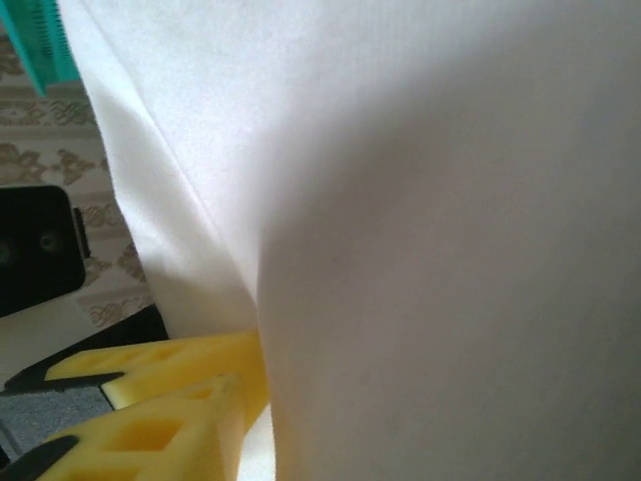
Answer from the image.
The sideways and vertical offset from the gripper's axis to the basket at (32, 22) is 20.7 cm left and 9.6 cm up.
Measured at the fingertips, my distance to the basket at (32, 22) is 33.8 cm.
